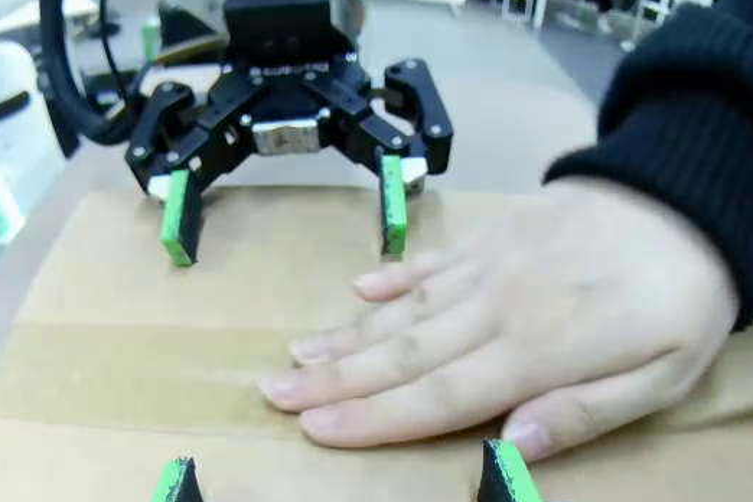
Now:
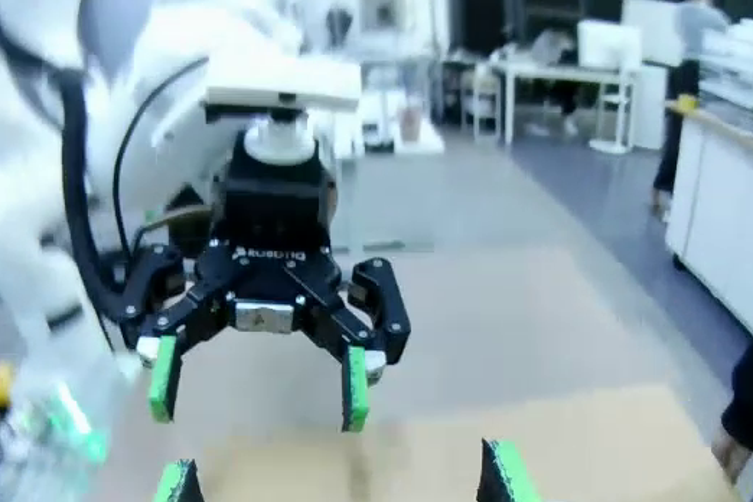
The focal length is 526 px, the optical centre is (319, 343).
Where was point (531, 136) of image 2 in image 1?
[562, 25]
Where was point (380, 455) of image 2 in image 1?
[297, 217]
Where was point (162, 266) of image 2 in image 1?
moved
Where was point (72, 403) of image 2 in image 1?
[10, 200]
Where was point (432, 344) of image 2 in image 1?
hidden
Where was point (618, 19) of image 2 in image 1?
out of view
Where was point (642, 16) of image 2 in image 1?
out of view
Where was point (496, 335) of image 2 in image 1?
[485, 157]
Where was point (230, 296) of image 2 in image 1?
moved
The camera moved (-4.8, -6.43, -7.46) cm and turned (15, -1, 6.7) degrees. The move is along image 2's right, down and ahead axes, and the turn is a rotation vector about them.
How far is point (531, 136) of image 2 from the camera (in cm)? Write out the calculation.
Match in image 1: (562, 25)
Lens distortion: too large to triangulate
Depth by eye ≈ 421.2 cm
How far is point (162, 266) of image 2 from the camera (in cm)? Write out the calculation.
Match in image 1: it moved, so can't triangulate
Depth by eye ≈ 26.6 cm
